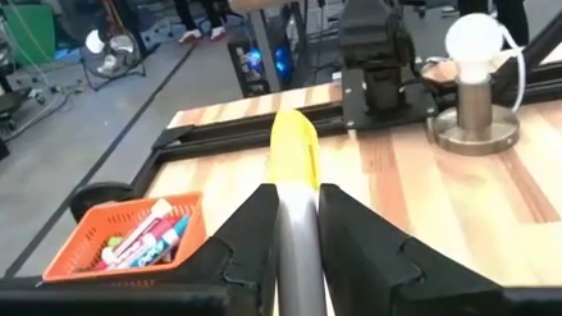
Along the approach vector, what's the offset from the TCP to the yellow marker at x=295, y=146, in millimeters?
11 mm.
